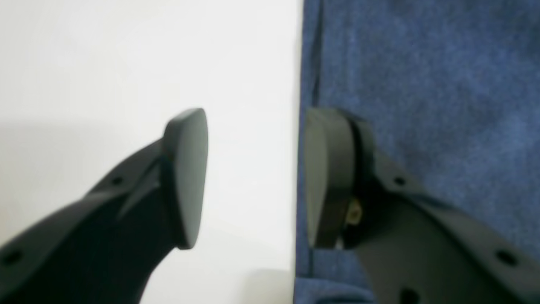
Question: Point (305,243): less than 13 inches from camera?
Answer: yes

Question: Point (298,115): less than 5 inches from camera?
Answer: no

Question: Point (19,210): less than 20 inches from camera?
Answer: yes

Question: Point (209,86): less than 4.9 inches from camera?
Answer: no

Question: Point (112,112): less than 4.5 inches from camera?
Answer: no

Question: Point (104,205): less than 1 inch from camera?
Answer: no

